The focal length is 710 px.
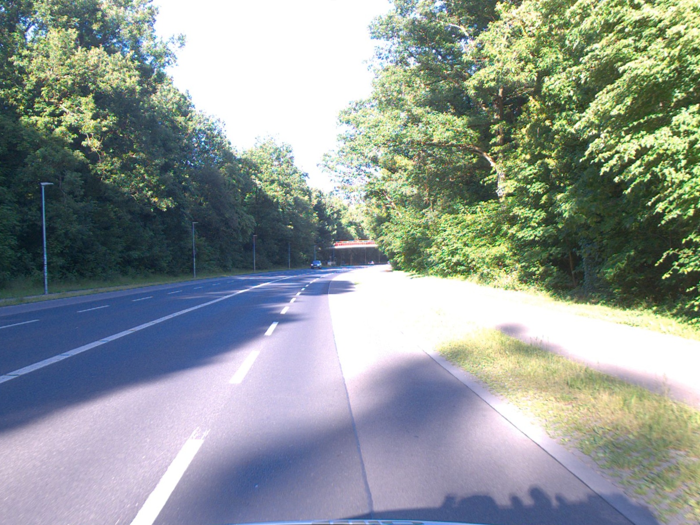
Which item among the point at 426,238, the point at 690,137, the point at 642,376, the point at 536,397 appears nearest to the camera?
the point at 536,397

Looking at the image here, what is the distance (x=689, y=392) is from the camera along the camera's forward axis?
8427 mm

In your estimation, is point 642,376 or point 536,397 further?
point 642,376

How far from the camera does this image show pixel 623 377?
9.25 metres

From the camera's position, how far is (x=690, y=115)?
13.1m

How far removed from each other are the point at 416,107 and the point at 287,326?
28870mm

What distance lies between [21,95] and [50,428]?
1531 inches

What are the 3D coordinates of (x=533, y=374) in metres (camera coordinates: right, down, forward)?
(2.45, 1.43, 9.54)

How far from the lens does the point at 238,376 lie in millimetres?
9392

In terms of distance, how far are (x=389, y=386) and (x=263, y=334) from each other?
672 cm

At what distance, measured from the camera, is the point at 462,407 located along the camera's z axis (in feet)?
25.4

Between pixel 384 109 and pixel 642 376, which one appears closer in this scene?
pixel 642 376

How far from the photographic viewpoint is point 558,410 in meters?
7.49

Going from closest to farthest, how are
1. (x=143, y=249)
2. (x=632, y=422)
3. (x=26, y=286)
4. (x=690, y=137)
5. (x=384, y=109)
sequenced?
(x=632, y=422) < (x=690, y=137) < (x=26, y=286) < (x=384, y=109) < (x=143, y=249)

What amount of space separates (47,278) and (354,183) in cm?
4776

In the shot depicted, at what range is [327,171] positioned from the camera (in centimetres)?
7469

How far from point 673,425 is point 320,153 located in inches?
2937

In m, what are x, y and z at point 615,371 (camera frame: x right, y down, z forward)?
(3.75, 1.47, 10.10)

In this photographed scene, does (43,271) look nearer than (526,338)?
No

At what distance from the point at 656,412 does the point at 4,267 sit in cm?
3395

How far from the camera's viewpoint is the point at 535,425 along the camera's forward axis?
6951 mm

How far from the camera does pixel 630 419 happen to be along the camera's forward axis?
686 centimetres

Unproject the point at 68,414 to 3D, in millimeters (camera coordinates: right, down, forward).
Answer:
(-2776, 1432, 6915)
